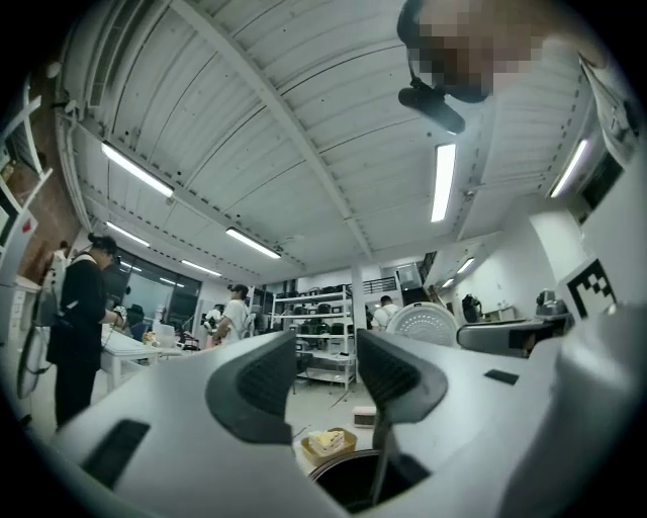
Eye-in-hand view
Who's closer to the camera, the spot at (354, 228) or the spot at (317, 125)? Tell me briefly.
Closer: the spot at (317, 125)
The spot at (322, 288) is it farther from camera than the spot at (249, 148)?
yes
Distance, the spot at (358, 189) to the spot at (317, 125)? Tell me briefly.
1.00 m or so.
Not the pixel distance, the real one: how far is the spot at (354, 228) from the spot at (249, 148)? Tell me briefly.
1.88 m or so.
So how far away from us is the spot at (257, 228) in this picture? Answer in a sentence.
The camera is 2.71 m from the spot at (257, 228).
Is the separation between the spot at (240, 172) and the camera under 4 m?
yes
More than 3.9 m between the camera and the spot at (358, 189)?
no
